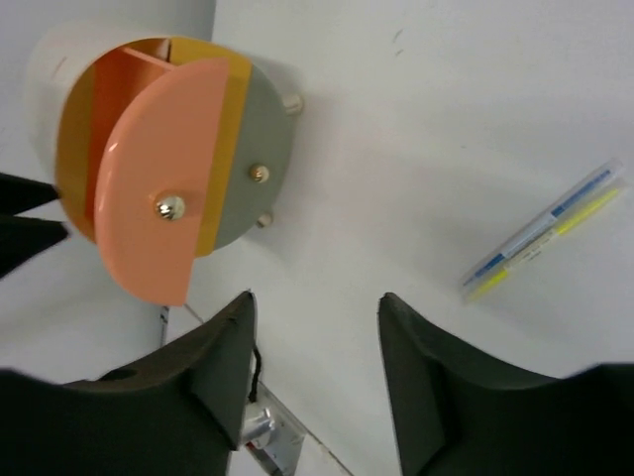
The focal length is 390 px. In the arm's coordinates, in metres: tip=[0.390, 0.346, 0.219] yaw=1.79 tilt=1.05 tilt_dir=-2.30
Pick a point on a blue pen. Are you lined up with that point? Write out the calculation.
Blue pen: pixel (608, 171)
Going straight down, the gripper lands at: (522, 254)
Error right in the image ~ 0.056 m
Error up in the image ~ 0.061 m
Image right, in the arm's axes = (cos(yaw), sin(yaw)) = (cos(1.79), sin(1.79)) = (-0.217, 0.976)
Image up, in the arm's axes = (-sin(yaw), cos(yaw)) = (-0.976, -0.217)
Move = error right * image right + error up * image up = 0.056 * (-0.217, 0.976) + 0.061 * (-0.976, -0.217) = (-0.072, 0.041) m
New position = tip + move = (0.390, 0.346) + (-0.072, 0.041) = (0.318, 0.387) m
Length of the move = sqrt((-0.072)**2 + 0.041**2) = 0.083 m
Lined up (within 0.02 m)? 0.083 >= 0.02, so no
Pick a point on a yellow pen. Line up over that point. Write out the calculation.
Yellow pen: pixel (595, 205)
Going straight down, the gripper lands at: (522, 254)
Error right in the image ~ 0.048 m
Error up in the image ~ 0.037 m
Image right, in the arm's axes = (cos(yaw), sin(yaw)) = (cos(1.79), sin(1.79)) = (-0.217, 0.976)
Image up, in the arm's axes = (-sin(yaw), cos(yaw)) = (-0.976, -0.217)
Move = error right * image right + error up * image up = 0.048 * (-0.217, 0.976) + 0.037 * (-0.976, -0.217) = (-0.047, 0.039) m
New position = tip + move = (0.390, 0.346) + (-0.047, 0.039) = (0.343, 0.385) m
Length of the move = sqrt((-0.047)**2 + 0.039**2) = 0.061 m
Lined up to begin with (within 0.02 m)? 0.061 >= 0.02, so no
